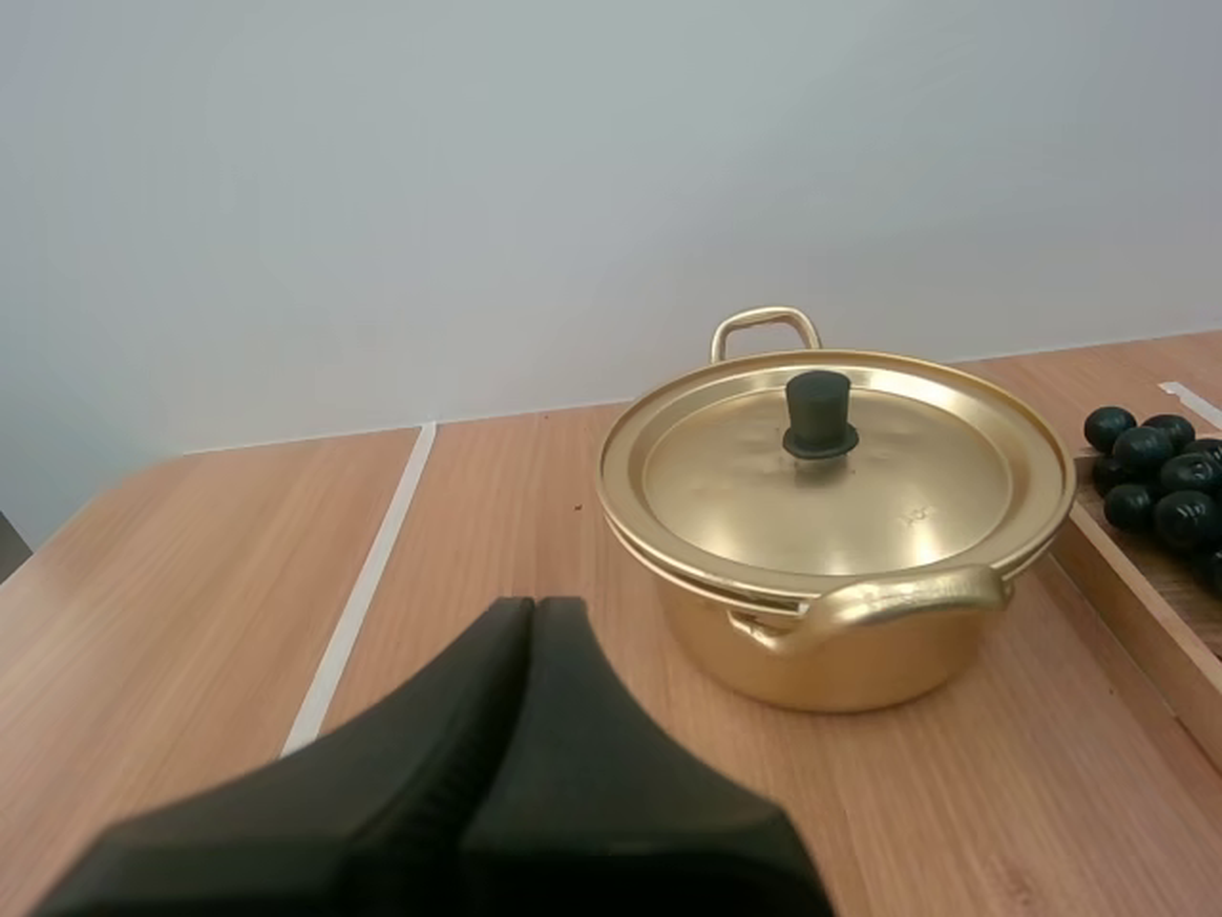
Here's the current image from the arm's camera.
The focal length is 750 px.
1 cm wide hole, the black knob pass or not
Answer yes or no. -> No
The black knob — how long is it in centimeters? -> 3.2 cm
